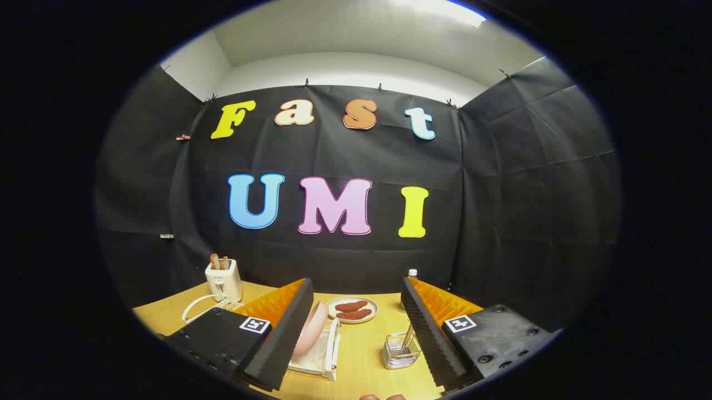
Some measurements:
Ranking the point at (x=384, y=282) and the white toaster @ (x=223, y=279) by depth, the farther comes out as the point at (x=384, y=282).
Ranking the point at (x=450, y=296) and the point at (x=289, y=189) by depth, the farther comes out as the point at (x=289, y=189).
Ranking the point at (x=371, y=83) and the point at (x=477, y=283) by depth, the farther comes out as the point at (x=371, y=83).
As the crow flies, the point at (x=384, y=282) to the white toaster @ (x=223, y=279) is 74cm.
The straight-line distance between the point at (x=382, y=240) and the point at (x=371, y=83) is 116cm.
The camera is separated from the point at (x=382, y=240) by 88cm.
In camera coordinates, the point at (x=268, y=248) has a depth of 78cm.
